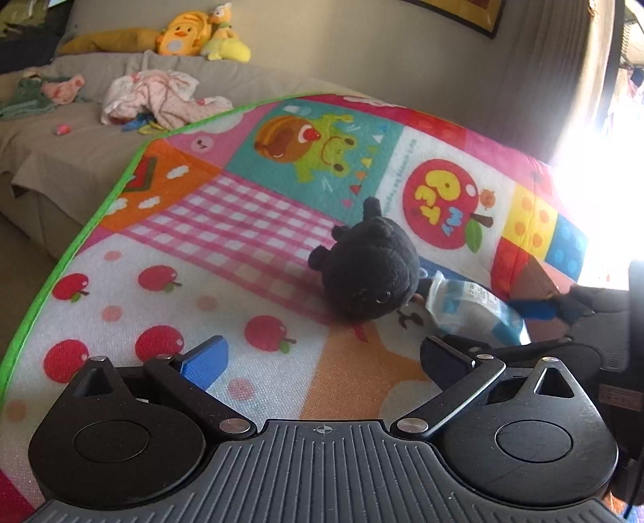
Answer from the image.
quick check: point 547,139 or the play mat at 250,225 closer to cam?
The closer one is the play mat at 250,225.
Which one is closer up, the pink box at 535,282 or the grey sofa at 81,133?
That would be the pink box.
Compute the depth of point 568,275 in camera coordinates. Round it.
I'd say 39 centimetres.
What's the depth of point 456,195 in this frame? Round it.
Close to 39 centimetres.
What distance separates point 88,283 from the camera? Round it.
I'd say 16 centimetres.
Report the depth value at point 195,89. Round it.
Roughly 92 centimetres from the viewpoint.
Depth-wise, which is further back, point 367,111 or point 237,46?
Point 237,46 is further.
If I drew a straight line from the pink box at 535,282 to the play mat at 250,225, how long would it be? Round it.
About 34 centimetres.
